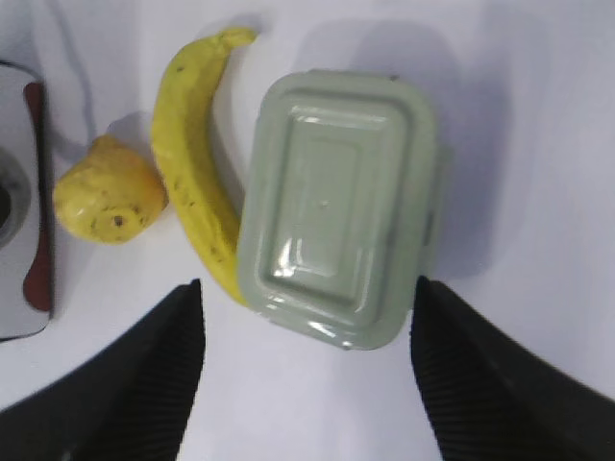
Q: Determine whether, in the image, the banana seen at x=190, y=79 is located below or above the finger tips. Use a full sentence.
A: The banana seen at x=190, y=79 appears above the finger tips in the image.
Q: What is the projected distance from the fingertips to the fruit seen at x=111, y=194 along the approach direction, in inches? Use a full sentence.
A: Depth-wise, along the approach, the fruit seen at x=111, y=194 lies in front of the fingers by 7.9 inches.
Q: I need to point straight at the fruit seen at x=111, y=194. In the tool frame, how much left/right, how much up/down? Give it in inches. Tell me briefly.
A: Go 5.0 inches to the left and 1.9 inches down.
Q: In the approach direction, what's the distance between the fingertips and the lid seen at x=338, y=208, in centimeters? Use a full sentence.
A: Measured along the approach axis, the fingertips are short of the lid seen at x=338, y=208 by 12.2 centimeters.
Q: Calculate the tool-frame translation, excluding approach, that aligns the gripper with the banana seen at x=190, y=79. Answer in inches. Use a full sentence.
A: The gripper should go 2.9 inches to the left and 0.9 inches up.
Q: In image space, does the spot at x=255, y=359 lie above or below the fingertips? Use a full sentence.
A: In the photo, the spot at x=255, y=359 is below the fingertips.
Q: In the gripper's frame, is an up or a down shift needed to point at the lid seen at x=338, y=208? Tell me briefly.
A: The gripper should go down.
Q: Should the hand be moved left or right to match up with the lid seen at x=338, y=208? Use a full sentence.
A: Relative to my fingers, the lid seen at x=338, y=208 is on my right.
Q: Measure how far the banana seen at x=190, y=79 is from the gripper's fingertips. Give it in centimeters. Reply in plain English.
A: Straight-line range from the fingertips to the banana seen at x=190, y=79: 24.3 centimeters.
